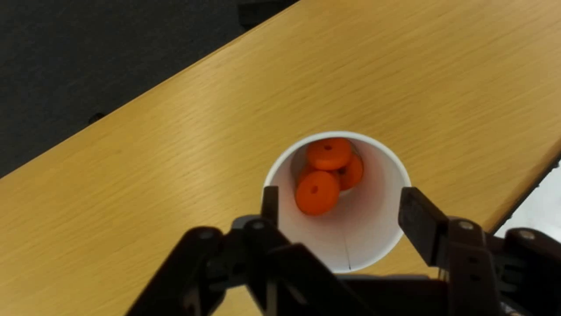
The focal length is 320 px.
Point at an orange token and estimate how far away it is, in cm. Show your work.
Pixel: (330, 150)
Opposite edges: (307, 156), (352, 152)
Size in the image = sqrt((352 - 307)^2 + (156 - 152)^2) = 45 px
Real size: about 3.7 cm
Distance = focal length * real size / size in the image = 320 * 3.7 / 45 = 26.3 cm
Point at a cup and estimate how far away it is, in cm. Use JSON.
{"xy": [351, 235], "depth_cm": 22.7}
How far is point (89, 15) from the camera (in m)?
1.29
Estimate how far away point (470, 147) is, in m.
0.28
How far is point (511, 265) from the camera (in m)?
0.11
